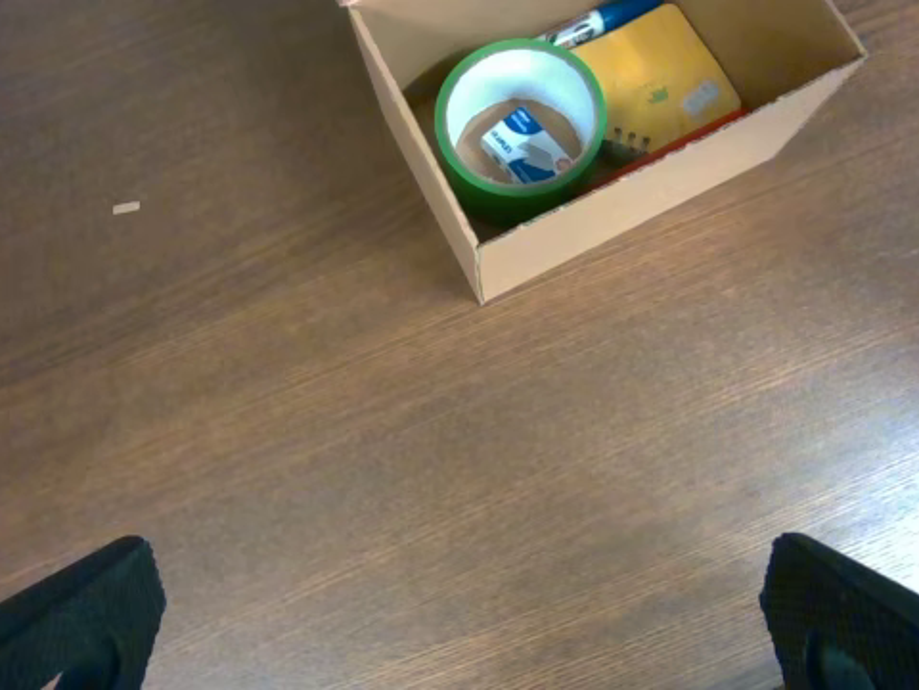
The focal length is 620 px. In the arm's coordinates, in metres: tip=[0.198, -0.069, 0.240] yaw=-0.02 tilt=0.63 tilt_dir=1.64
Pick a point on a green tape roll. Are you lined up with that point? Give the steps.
Green tape roll: at (531, 69)
Where the gripper would land, going straight down: (497, 486)
Gap right in the image ≈ 0.019 m
Gap up in the image ≈ 0.229 m
Image right, in the arm's axes = (cos(yaw), sin(yaw)) = (cos(-0.02), sin(-0.02)) = (1.000, -0.020)
Image up, in the arm's axes = (-sin(yaw), cos(yaw)) = (0.020, 1.000)
Move = gap right × image right + gap up × image up = 0.019 × (1.000, -0.020) + 0.229 × (0.020, 1.000) = (0.024, 0.229) m
Target = tip + move = (0.198, -0.069) + (0.024, 0.229) = (0.222, 0.160) m
Length of the move = √(0.024² + 0.229²) = 0.230 m
Lined up (within 0.02 m)? 0.230 ≥ 0.02, so no
